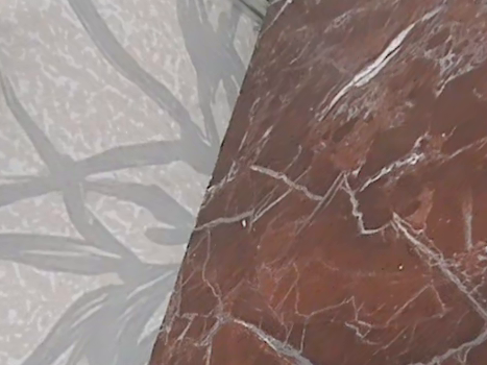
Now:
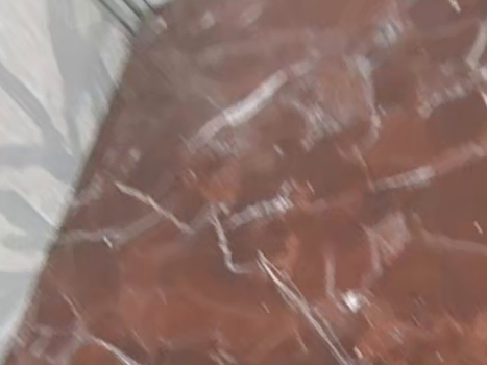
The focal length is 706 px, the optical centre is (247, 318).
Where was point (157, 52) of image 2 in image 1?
[286, 30]
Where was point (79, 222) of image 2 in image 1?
[217, 208]
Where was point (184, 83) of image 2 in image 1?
[311, 55]
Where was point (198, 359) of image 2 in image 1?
[334, 328]
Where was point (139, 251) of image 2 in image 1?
[273, 228]
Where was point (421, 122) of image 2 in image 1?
out of view
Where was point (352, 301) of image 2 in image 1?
out of view
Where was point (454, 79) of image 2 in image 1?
out of view
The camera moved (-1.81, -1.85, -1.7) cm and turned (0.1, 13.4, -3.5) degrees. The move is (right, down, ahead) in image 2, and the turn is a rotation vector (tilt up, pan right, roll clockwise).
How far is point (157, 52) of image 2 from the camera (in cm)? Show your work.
In image 1: (286, 30)
Lens distortion: small, but non-square pixels can throw off triangulation
Depth by eye: about 71.1 cm
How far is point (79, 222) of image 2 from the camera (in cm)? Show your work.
In image 1: (217, 208)
Lens distortion: small, but non-square pixels can throw off triangulation
Depth by eye: about 66.0 cm
